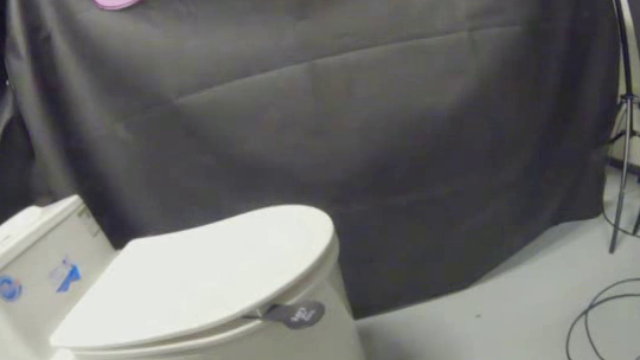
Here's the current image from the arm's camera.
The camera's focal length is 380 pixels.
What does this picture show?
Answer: A white toilet with its lid closed stands in front of a hanging dark cloth, with a black stand and cables on the pale floor to the right.
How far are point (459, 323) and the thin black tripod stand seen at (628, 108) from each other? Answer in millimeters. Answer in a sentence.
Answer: The estimated distance from the thin black tripod stand seen at (628, 108) to point (459, 323) is 695 mm.
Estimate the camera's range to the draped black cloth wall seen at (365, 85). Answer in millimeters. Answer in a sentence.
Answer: The depth at the draped black cloth wall seen at (365, 85) is 740 mm.
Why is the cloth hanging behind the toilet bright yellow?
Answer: The cloth isn't yellow; it is black or dark grey.
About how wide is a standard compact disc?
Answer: A standard compact disc is about 12 centimetres across.
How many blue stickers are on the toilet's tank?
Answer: There are two blue stickers on the tank.
